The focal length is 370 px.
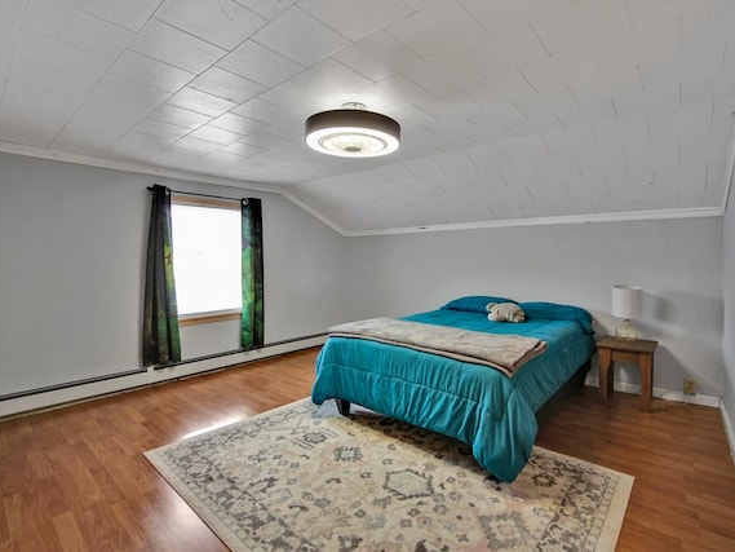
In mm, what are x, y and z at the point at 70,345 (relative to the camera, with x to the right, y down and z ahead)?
(-2680, 633, 3446)

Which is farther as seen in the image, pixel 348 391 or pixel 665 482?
pixel 348 391

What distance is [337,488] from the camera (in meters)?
2.07

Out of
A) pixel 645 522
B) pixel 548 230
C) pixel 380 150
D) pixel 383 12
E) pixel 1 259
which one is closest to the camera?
pixel 383 12

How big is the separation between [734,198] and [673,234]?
834 millimetres

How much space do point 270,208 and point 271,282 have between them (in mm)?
984

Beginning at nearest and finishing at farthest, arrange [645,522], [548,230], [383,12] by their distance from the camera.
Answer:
[383,12] → [645,522] → [548,230]

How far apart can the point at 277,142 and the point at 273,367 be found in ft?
8.72

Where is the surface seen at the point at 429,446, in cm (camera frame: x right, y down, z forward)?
(43, 116, 248)

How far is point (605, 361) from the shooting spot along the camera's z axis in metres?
3.13

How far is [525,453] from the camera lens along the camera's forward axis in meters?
1.98

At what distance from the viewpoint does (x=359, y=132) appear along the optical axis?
2.21 meters

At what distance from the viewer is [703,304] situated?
3.04 m

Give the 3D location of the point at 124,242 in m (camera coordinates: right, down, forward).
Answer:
(-2.41, -0.33, 3.77)

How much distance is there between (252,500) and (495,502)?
1287mm

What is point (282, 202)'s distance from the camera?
16.7 feet

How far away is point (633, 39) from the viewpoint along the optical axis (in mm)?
1569

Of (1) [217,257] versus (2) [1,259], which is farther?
(1) [217,257]

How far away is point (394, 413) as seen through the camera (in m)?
2.50

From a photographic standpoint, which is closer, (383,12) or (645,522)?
(383,12)

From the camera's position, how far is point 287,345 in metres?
5.15

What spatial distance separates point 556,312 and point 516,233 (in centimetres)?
105

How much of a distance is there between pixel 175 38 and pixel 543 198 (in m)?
3.22
